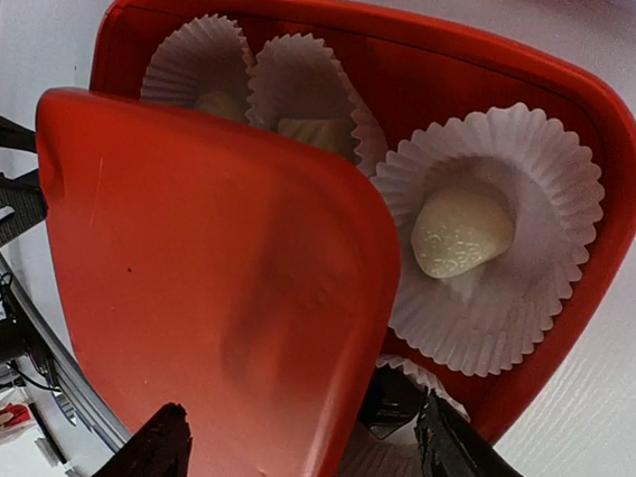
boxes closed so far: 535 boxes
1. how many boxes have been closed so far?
535 boxes have been closed so far.
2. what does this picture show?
a red lid is held at an angle over a red box that has pale and dark pieces in white paper cups inside.
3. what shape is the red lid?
it's a rectangle with rounded corners.
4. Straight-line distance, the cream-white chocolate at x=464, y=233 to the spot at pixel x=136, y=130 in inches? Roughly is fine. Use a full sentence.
The direct distance between the cream-white chocolate at x=464, y=233 and the spot at pixel x=136, y=130 works out to 4 inches.
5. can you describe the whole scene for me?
an open red box sits on a pale surface, with a few cream-coloured pieces and a dark one in frilly white paper cups. a red lid is tilted over part of it, with a black gripper at its left edge. more black parts poke in along the bottom, and there's a metal bar at the lower left.
